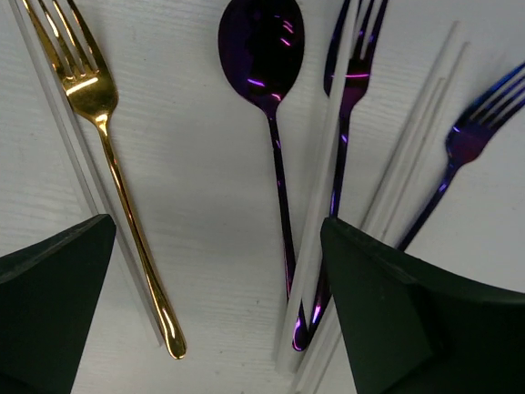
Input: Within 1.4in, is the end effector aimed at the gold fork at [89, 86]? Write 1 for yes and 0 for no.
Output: 0
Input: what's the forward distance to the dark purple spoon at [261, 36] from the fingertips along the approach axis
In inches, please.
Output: 2.3in
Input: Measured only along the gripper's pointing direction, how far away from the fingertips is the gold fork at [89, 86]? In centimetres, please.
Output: 6.0cm
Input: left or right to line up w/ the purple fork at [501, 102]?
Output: right
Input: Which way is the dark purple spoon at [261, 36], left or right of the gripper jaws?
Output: right
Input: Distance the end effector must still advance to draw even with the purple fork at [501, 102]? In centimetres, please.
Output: 6.8cm
